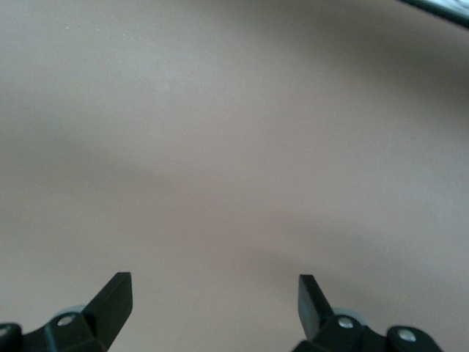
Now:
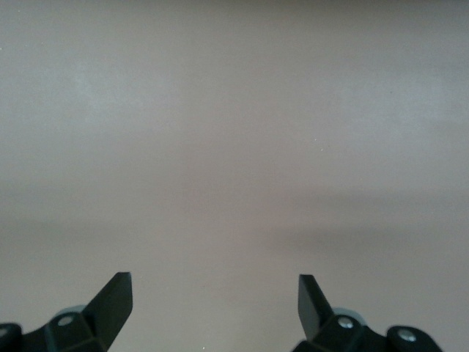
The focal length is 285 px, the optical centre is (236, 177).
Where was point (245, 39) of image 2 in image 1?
[356, 112]
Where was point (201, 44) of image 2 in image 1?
[306, 99]
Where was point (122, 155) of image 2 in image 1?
[172, 181]
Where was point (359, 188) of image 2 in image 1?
[417, 321]
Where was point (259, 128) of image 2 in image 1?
[330, 212]
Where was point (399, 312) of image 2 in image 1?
out of view
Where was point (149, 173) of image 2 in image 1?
[193, 211]
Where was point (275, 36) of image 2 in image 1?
[391, 121]
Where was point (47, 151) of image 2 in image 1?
[99, 146]
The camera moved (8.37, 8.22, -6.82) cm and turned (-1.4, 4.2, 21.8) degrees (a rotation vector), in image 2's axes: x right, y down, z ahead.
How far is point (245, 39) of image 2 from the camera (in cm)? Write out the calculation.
In image 1: (356, 112)
Lens distortion: small
With the camera's turn undone = (356, 112) rotated by (1.4, -4.2, -21.8) degrees = (300, 71)
Shift in x = 300 - 245 = 55 px
Pixels from centre = 300 - 236 = 64 px
Depth = (focal length · move right - pixels from centre · move ahead) / shift = (285 · 8.37 - 64 · (-6.82)) / 55 = (2385.45 - (-436.48)) / 55 = 2821.93 / 55 = 51.3 cm
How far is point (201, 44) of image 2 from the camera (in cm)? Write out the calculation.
In image 1: (306, 99)
Lens distortion: small
With the camera's turn undone = (306, 99) rotated by (1.4, -4.2, -21.8) degrees = (250, 76)
Shift in x = 250 - 201 = 49 px
Pixels from centre = 250 - 236 = 14 px
Depth = (focal length · move right - pixels from centre · move ahead) / shift = (285 · 8.37 - 14 · (-6.82)) / 49 = (2385.45 - (-95.48)) / 49 = 2480.93 / 49 = 50.6 cm
